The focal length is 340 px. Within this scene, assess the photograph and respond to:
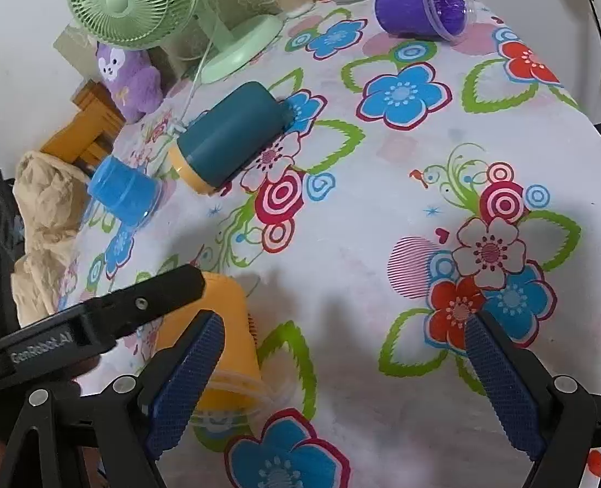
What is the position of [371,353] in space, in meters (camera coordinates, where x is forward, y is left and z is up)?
(0.173, -0.037, -0.060)

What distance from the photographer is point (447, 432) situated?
0.133 metres

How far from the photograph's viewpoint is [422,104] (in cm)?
23.5

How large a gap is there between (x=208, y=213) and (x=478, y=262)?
9.43 inches

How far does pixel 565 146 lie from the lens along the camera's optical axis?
15.6 cm

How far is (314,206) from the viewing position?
0.244 metres

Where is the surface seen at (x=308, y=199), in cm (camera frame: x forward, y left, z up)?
(25.0, -0.6, 3.3)

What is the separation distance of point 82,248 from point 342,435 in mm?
519

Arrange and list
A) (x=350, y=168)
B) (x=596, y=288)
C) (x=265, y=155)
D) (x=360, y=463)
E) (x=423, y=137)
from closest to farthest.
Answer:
(x=596, y=288)
(x=360, y=463)
(x=423, y=137)
(x=350, y=168)
(x=265, y=155)

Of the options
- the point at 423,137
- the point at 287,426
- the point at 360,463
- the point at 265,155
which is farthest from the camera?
the point at 265,155

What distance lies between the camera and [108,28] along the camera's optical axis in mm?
356

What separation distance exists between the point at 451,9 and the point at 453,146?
0.177 meters

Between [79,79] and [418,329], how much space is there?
2.914 ft

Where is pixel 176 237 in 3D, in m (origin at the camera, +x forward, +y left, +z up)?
(0.326, 0.126, 0.006)

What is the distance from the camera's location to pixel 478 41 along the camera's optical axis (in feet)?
0.775

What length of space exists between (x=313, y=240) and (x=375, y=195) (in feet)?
0.170

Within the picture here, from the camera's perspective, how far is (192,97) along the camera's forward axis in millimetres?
509

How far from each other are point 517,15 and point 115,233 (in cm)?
83.3

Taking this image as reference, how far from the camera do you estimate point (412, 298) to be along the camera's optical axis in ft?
0.574

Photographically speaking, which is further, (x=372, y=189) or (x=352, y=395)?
(x=372, y=189)

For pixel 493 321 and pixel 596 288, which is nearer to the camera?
pixel 493 321

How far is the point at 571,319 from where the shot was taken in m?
0.121

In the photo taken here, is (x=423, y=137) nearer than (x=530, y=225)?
No
